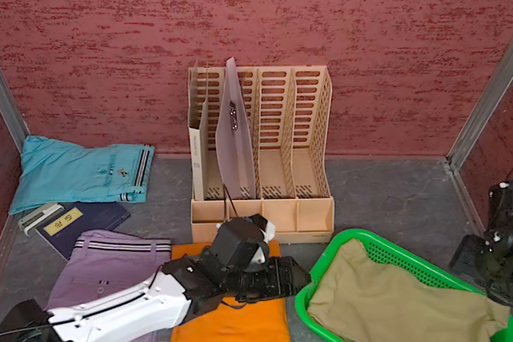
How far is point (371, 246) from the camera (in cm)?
96.2
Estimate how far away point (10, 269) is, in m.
1.011
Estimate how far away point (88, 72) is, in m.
1.062
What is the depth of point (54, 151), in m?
1.207
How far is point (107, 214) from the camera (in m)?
1.091
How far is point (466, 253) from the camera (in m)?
0.718
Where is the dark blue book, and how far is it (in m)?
(62, 234), 1.053 m
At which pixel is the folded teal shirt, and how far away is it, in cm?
(53, 172), 115.5 cm
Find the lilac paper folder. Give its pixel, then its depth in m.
(236, 160), 1.201 m
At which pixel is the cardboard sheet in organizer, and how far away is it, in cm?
(197, 136), 86.4 cm
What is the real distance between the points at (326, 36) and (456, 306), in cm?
62.9
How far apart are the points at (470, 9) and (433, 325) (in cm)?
66.1
